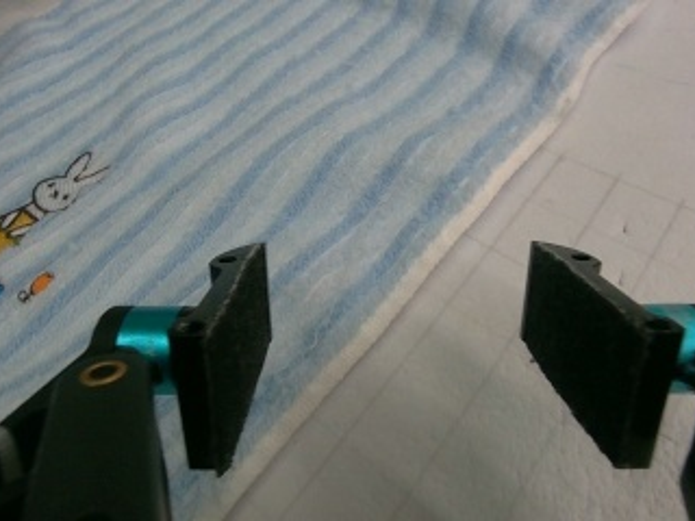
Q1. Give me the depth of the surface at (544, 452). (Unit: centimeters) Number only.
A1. 11.0

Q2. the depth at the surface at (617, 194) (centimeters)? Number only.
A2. 15.0

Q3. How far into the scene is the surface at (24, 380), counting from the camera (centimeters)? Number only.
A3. 13.4

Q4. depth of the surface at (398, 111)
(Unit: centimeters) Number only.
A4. 17.9

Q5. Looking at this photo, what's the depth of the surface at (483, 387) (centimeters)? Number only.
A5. 12.0

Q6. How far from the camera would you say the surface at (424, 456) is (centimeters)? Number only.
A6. 11.2

